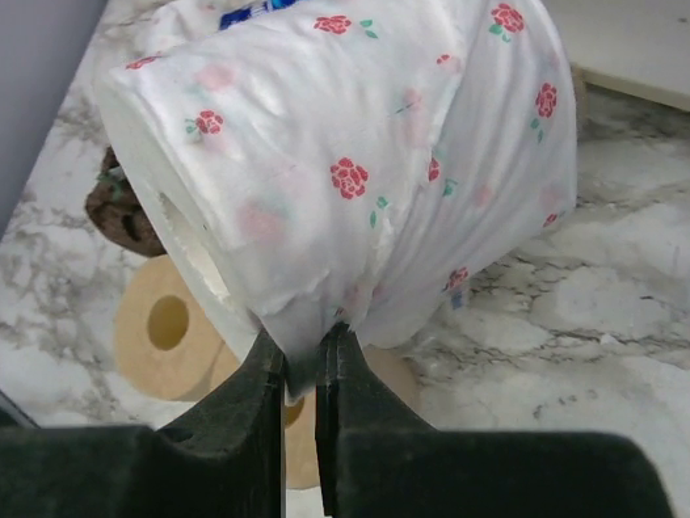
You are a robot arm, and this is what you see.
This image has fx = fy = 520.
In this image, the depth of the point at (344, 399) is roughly 8.8 centimetres.
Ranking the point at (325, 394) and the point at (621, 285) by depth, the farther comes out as the point at (621, 285).
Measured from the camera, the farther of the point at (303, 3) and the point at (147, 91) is the point at (303, 3).
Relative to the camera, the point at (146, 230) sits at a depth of 38.3 centimetres.
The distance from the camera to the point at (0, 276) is 67.5 centimetres.
